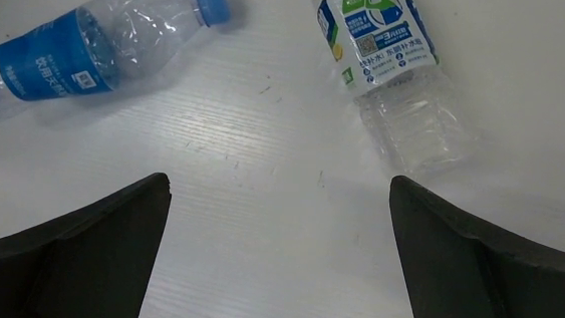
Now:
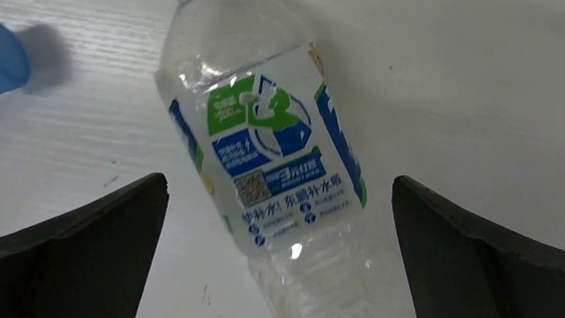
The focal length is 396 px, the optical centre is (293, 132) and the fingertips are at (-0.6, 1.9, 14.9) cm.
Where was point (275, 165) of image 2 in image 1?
[380, 31]
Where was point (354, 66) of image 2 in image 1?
[430, 14]
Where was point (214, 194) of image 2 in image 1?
[341, 57]
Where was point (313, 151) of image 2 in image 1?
[404, 23]
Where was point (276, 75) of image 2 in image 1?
out of view
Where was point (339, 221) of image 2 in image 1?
[420, 68]
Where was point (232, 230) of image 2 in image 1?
[352, 77]
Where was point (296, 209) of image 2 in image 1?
[393, 57]
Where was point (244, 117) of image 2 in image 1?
[363, 3]
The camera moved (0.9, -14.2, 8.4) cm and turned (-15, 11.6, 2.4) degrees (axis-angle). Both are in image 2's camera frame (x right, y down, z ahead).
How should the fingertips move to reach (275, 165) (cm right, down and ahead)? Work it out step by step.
In image 1: (380, 31)
Lens distortion: small
Corrected for the turn = (380, 31) rotated by (15, -11.6, -2.4) degrees = (296, -89)
Shift in y = -89 - 165 = -254 px
Pixels from centre = -89 - 132 = -221 px
Depth = (focal length * move down - pixels from centre * move ahead) / shift = (396 * (-14.2) - (-221) * 8.4) / (-254) = (-5623.2 - (-1856.4)) / (-254) = -3766.8 / (-254) = 14.8 cm
Right of the camera = (x - centre x) * depth / focal length = (275 - 293) * 14.8 / 396 = -0.7 cm
Down from the camera = (y - centre y) * depth / focal length = (165 - 132) * 14.8 / 396 = 1.2 cm
Offset = (right, down, depth) - fingertips = (-0.7, 1.2, 14.8) - (-0.6, 1.9, 14.9) = (-0.1, -0.7, -0.1) cm
If I closed now, would that point be between the fingertips? yes
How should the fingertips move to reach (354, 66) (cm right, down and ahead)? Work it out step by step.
In image 1: (430, 14)
Lens distortion: small
Corrected for the turn = (430, 14) rotated by (15, -11.6, -2.4) degrees = (348, -107)
Shift in y = -107 - 66 = -173 px
Pixels from centre = -107 - 132 = -239 px
Depth = (focal length * move down - pixels from centre * move ahead) / shift = (396 * (-14.2) - (-239) * 8.4) / (-173) = (-5623.2 - (-2007.6)) / (-173) = -3615.6 / (-173) = 20.9 cm
Right of the camera = (x - centre x) * depth / focal length = (354 - 293) * 20.9 / 396 = 3.2 cm
Down from the camera = (y - centre y) * depth / focal length = (66 - 132) * 20.9 / 396 = -3.5 cm
Offset = (right, down, depth) - fingertips = (3.2, -3.5, 20.9) - (-0.6, 1.9, 14.9) = (3.8, -5.4, 6.0) cm
If I closed now, would that point be between the fingertips? no
